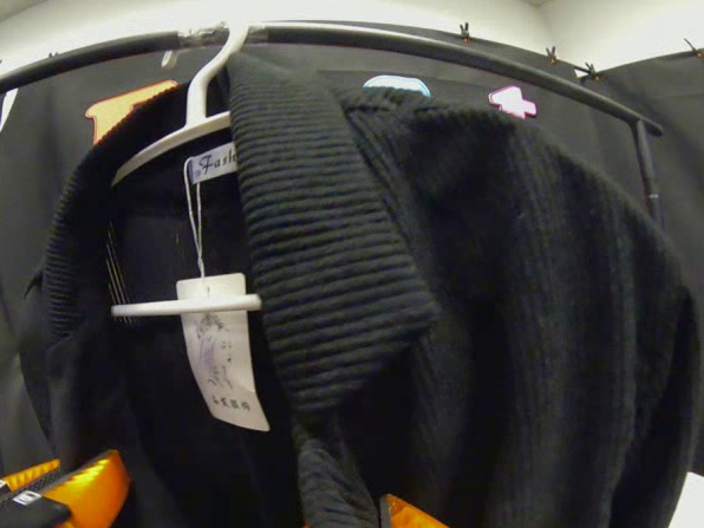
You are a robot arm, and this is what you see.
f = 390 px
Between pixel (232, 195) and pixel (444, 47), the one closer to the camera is pixel (232, 195).
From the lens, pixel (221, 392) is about 17.9 cm away.
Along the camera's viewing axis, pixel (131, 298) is 19.4 cm out.
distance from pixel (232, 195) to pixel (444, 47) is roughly 18.8 cm
